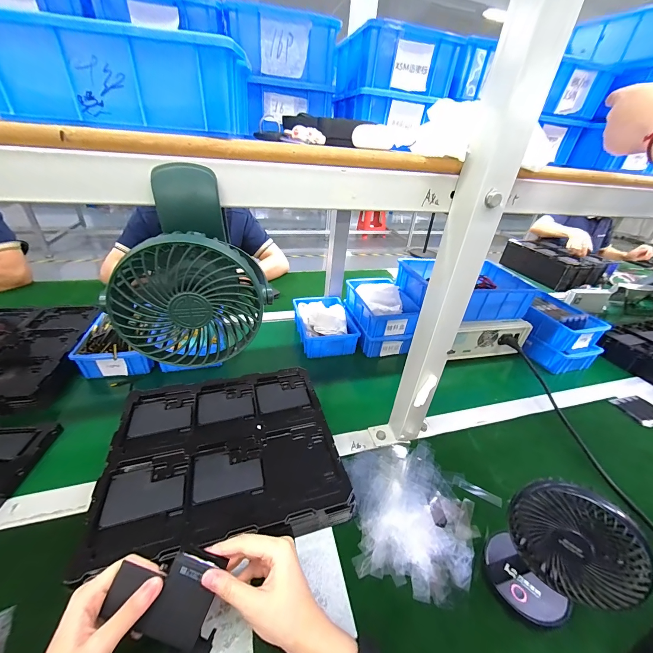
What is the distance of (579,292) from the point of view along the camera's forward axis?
1075 mm

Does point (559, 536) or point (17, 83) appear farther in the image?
point (559, 536)

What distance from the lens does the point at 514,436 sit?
0.548 metres

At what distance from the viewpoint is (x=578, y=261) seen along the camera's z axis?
124.1 cm

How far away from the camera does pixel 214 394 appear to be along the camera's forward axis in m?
0.536

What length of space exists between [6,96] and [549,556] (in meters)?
0.629

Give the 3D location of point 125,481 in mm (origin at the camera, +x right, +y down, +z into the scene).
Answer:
(-270, 207, 394)

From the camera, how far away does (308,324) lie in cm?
74.4

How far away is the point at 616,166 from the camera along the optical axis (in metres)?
0.475

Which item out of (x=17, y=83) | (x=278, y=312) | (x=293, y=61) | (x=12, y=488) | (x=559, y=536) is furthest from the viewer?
(x=278, y=312)

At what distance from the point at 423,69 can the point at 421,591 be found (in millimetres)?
652

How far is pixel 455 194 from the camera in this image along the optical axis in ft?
1.119

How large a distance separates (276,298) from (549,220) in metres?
1.552

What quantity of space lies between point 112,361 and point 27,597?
0.363 metres

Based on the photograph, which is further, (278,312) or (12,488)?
(278,312)

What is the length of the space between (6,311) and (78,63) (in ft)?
2.546

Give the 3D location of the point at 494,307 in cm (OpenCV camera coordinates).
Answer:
(41.4, -4.6, 72.2)

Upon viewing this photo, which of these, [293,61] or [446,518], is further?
[446,518]

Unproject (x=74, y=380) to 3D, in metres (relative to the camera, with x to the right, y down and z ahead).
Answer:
(-0.497, 0.107, 0.579)

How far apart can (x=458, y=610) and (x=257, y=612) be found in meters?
0.247

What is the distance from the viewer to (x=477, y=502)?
445mm

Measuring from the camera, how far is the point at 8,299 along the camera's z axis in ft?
2.694

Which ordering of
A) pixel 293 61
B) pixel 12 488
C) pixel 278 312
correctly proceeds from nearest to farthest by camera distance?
pixel 293 61
pixel 12 488
pixel 278 312
